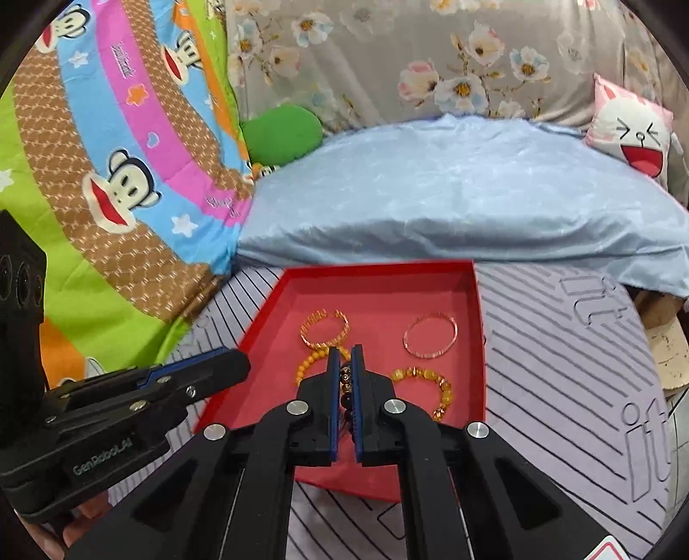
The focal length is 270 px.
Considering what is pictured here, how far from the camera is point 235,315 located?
0.393m

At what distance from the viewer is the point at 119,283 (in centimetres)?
36.8

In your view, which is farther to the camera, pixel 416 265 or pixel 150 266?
pixel 150 266

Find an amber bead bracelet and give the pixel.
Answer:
(435, 388)

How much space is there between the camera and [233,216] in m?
0.587

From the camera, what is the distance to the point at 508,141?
0.628m

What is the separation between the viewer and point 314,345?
0.294 metres

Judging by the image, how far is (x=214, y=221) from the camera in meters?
0.553

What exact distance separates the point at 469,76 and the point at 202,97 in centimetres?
95.2

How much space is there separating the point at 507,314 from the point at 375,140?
0.845m

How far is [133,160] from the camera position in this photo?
41.7cm

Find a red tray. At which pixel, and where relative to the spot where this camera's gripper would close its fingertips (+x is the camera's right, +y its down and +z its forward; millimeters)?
(259, 345), offset (-103, 28, 169)

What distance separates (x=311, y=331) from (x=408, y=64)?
1038 mm

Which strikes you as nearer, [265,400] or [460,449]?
[460,449]

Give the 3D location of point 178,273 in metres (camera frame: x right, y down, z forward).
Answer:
(-0.340, -0.034, 0.464)

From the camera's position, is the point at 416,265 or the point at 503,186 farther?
the point at 503,186

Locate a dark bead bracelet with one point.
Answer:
[346, 388]

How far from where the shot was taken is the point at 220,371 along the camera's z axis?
0.114 m

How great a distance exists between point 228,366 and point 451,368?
0.200 metres

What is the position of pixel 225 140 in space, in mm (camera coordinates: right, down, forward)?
(-388, -482, 697)
